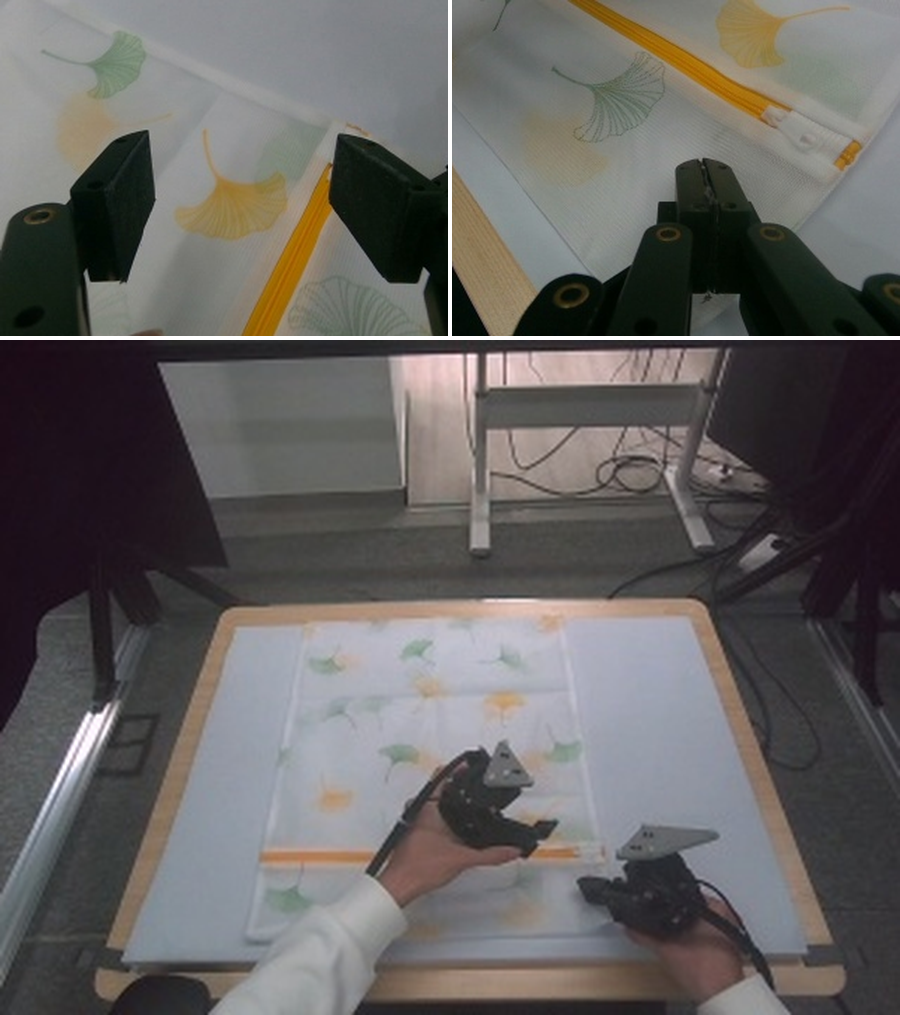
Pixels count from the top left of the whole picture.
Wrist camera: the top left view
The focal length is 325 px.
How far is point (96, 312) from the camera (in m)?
0.13
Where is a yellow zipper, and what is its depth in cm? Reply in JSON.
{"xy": [286, 272], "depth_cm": 14.2}
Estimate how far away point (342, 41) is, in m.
0.22
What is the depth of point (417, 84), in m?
0.20
